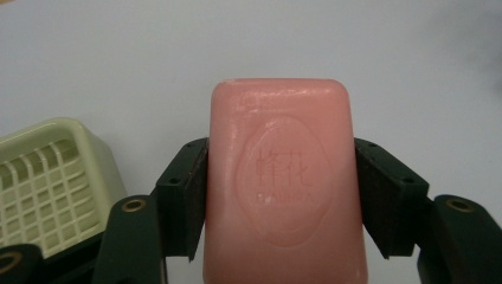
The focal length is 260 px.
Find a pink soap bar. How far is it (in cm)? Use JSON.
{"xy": [284, 224], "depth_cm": 7.7}
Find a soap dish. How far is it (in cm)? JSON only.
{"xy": [62, 186], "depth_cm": 15.5}
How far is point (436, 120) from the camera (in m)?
0.201
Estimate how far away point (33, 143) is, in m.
0.158
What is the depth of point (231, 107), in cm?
8.6
